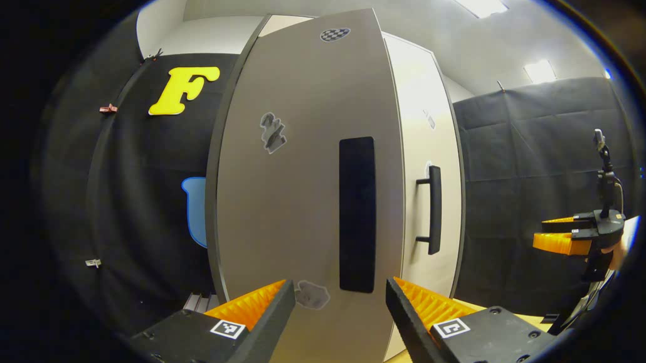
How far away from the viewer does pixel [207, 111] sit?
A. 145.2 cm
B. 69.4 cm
B.
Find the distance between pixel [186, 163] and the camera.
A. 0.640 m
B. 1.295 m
A.
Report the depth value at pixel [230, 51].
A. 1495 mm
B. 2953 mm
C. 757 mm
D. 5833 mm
C.
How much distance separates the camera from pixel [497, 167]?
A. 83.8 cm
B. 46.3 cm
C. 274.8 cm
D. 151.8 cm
A.
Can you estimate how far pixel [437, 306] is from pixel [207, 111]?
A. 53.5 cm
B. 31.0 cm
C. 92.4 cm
C.
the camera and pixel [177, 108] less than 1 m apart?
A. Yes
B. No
A.
